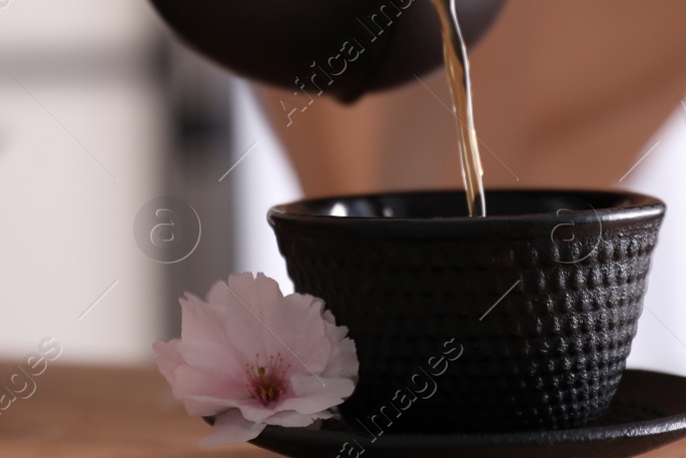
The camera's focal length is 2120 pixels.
the cup rim @ (x=463, y=221) tip-to-tip length = 3.0 in
straight-line distance the black saucer @ (x=508, y=451) to the cup rim @ (x=463, y=221) = 1.7 in
